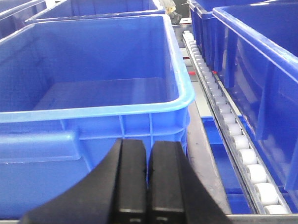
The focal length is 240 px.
- Which would the camera see as farther away: the roller track at pixel 231,134 or the surface at 204,90?
- The surface at 204,90.
- Between the crate at pixel 88,94 and the surface at 249,146, which is nearer the lens?
- The surface at 249,146.
- In terms of distance from the camera, by what margin does the surface at 179,159 exceed the surface at 61,195?
- 1.0 inches.
- How far are the surface at 204,90 and the crate at pixel 88,94 from each other?
- 11.7 inches.
- How far apart, point to point, are the surface at 61,195 and the roller track at pixel 231,134?
- 16.7 inches.
- what is distance between the surface at 179,159 and the surface at 162,67
- 21.3 inches.
- What's the camera's distance to the surface at 162,67?
- 24.6 inches.
- How far is the surface at 181,116 from me, looking through this camera?
- 8.9 inches.
